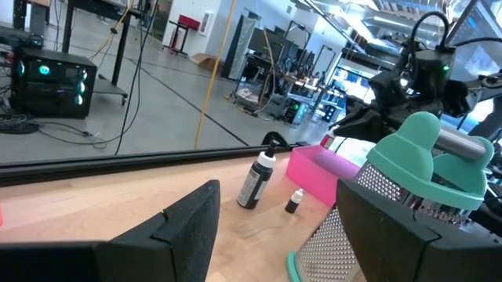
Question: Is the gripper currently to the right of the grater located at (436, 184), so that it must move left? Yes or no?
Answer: No

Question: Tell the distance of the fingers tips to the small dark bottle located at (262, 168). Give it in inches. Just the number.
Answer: 11

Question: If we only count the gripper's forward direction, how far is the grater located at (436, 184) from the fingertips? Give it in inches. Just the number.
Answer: 4

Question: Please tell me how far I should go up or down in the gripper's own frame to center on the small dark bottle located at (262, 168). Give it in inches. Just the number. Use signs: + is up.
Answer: -5

